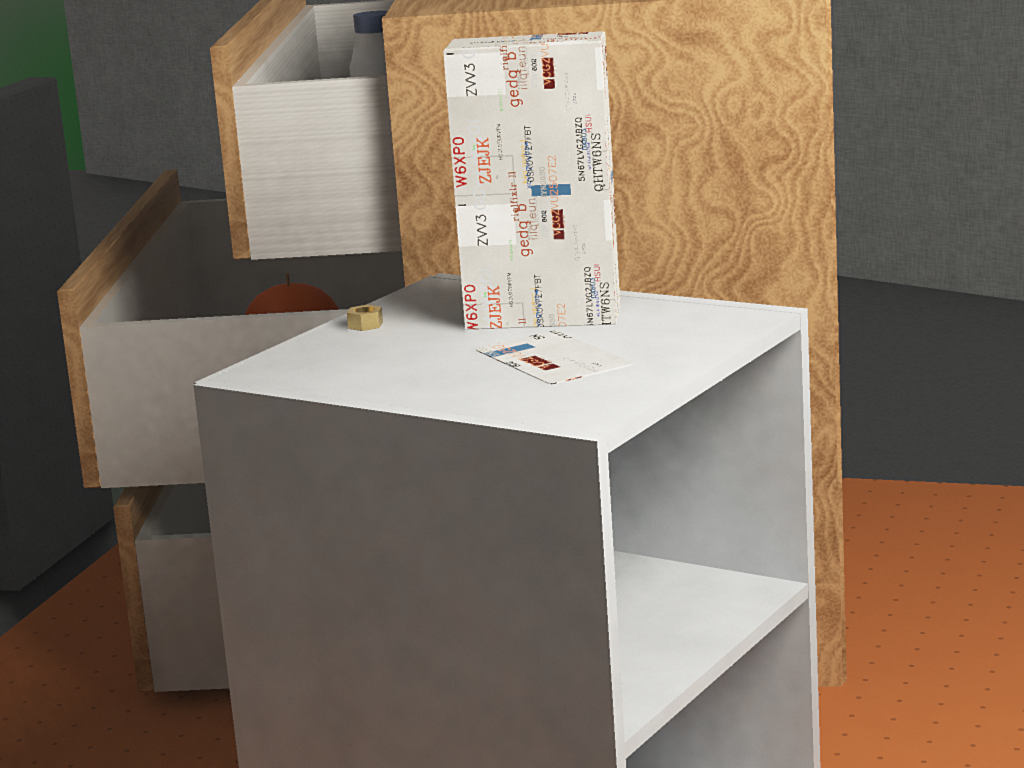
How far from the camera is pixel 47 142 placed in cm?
371.8

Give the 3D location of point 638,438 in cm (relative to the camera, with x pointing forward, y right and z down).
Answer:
(135.3, 7.9, 3.4)

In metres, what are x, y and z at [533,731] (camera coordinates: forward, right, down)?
(1.155, 0.011, 0.185)

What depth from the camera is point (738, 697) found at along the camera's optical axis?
1.371 meters

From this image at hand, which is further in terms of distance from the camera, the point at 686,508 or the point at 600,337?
the point at 686,508

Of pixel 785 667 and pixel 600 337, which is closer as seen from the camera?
pixel 600 337

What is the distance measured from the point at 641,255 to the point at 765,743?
345 millimetres

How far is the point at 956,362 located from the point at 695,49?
3188mm

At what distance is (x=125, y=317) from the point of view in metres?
1.650

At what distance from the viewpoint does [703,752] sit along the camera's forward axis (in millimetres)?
1399

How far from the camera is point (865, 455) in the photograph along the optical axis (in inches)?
158.80

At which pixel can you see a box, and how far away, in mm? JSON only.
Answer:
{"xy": [533, 180], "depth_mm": 1249}

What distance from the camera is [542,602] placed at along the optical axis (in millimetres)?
1126

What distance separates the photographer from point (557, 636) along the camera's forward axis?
3.698 ft

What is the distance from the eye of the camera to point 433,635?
1.173 meters

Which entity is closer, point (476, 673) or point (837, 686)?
point (476, 673)

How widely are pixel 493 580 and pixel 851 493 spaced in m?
0.872

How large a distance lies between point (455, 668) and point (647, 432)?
0.801 feet

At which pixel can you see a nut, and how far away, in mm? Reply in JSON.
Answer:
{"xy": [364, 317], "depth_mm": 1293}
